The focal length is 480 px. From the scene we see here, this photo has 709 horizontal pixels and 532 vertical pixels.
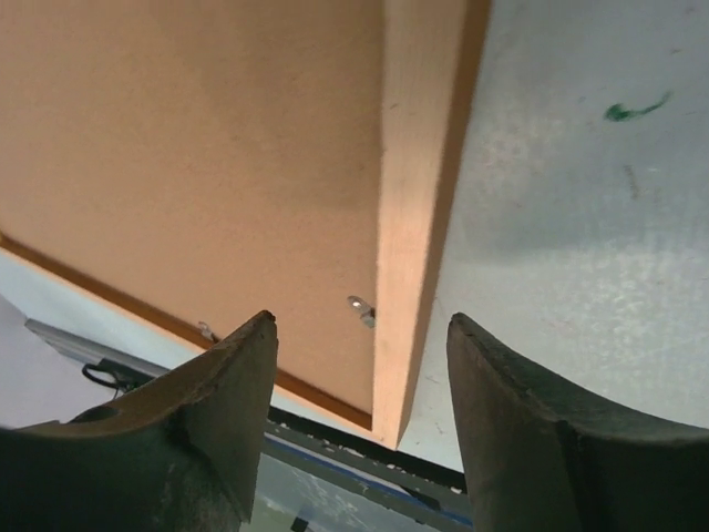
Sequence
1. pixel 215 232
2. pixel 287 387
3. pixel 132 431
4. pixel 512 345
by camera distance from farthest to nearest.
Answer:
pixel 287 387, pixel 215 232, pixel 512 345, pixel 132 431

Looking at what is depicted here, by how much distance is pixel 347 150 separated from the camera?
0.460ft

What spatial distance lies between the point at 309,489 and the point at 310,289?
0.46 metres

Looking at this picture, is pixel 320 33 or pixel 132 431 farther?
pixel 320 33

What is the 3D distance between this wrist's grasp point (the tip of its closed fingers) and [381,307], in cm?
2.1

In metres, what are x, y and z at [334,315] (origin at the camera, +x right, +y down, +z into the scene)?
(-0.009, 0.021, 0.209)

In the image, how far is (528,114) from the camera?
10.8 centimetres

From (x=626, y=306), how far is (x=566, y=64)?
7.5 cm

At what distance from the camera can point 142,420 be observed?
69 mm

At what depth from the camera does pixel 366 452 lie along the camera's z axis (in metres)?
0.37

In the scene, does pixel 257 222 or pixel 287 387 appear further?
pixel 287 387

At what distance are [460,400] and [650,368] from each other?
72mm

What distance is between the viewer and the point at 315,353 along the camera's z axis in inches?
9.69

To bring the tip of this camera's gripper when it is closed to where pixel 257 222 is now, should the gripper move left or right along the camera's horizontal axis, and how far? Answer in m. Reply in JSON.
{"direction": "left", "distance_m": 0.040}

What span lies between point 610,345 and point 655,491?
0.12m

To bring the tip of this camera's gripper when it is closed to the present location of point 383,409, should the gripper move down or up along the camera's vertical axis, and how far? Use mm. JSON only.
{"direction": "down", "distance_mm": 53}

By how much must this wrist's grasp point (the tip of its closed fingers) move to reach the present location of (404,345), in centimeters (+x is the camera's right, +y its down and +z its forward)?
(1.7, 1.3, 2.9)

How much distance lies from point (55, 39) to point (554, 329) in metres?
0.20

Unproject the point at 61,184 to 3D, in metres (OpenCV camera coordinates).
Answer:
(-0.152, -0.042, 0.251)

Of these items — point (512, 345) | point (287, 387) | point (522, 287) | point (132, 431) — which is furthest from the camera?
point (287, 387)

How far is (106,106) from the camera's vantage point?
17.9 cm

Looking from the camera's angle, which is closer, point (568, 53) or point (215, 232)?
point (568, 53)

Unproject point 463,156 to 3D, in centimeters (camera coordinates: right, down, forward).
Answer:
(2.9, -2.9, 12.6)

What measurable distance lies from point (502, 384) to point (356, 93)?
0.263ft

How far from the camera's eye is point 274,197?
0.17m

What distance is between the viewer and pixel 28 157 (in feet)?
0.81

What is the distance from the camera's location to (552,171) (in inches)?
4.58
